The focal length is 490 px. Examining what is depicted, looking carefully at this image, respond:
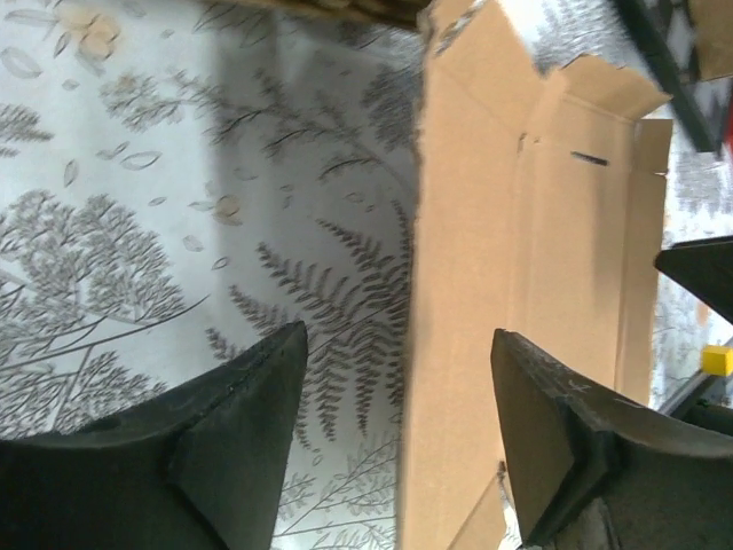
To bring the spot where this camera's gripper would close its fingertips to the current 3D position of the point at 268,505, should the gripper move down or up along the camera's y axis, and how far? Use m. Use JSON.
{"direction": "down", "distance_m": 0.033}

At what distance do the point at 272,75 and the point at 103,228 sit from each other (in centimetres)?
8.5

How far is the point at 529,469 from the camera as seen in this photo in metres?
0.110

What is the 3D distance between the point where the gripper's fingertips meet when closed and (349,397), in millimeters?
85

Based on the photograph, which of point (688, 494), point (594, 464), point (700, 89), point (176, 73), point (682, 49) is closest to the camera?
point (688, 494)

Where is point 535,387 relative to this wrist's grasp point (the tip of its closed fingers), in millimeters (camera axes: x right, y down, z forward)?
(26, 4, -45)

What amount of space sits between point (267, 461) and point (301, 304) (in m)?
0.099

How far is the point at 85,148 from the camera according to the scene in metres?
0.159

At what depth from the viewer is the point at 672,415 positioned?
0.458m

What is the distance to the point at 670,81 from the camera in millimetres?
397

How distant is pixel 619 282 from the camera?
371mm

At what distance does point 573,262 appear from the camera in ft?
1.065

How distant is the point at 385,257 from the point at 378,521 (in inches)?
5.06

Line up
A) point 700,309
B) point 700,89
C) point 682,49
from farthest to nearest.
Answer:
1. point 700,309
2. point 700,89
3. point 682,49

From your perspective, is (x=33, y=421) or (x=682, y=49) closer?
(x=33, y=421)

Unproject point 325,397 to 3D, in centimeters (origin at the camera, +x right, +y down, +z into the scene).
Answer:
(-1.7, 5.3, 21.6)

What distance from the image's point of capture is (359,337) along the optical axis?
22.6cm

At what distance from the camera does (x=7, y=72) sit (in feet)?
0.485

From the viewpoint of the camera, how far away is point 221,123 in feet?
0.605

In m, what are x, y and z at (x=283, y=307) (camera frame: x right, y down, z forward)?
(-0.033, 0.013, 0.203)

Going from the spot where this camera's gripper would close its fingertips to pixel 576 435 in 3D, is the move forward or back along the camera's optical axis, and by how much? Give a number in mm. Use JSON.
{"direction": "back", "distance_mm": 69}

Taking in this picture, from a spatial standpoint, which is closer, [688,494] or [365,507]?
[688,494]

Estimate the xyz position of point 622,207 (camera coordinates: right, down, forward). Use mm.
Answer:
(197, -52, 363)

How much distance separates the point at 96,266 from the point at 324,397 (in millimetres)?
102

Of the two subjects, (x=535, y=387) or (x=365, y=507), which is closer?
(x=535, y=387)

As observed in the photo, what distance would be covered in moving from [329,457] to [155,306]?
100mm

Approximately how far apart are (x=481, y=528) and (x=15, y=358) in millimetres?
223
